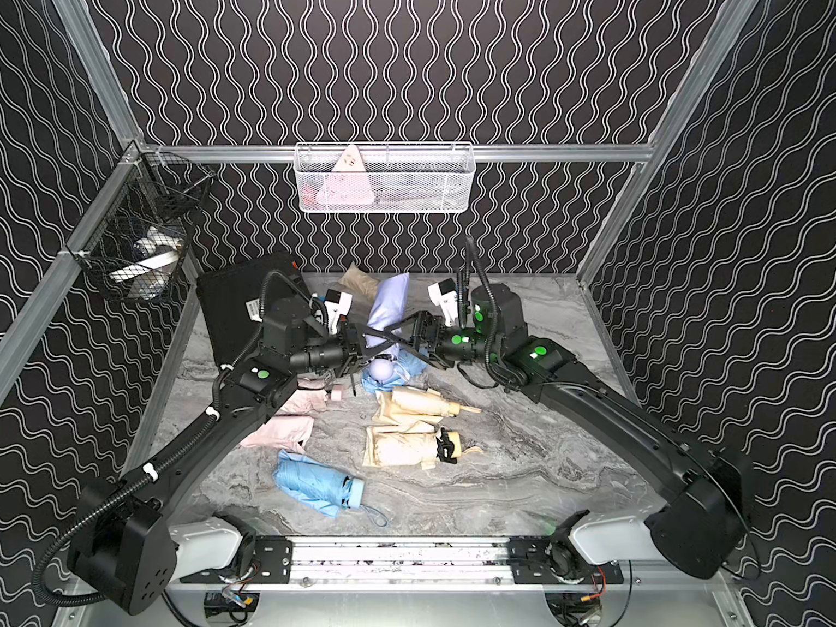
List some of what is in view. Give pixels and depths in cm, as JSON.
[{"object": "beige umbrella with wooden handle", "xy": [388, 446], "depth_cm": 85.8}, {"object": "lavender umbrella sleeve", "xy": [390, 299], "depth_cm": 74.2}, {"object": "cream sleeved umbrella front", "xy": [405, 405], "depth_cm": 92.3}, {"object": "pink sleeved umbrella", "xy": [302, 400], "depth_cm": 92.7}, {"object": "pink umbrella sleeve", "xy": [292, 433], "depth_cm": 87.3}, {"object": "beige umbrella at back", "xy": [356, 281], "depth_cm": 116.1}]
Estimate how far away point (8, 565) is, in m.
0.612
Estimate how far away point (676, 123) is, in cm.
88.5
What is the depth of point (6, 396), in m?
0.570
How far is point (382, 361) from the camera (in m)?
0.682
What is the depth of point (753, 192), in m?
0.712
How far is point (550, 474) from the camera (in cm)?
86.1
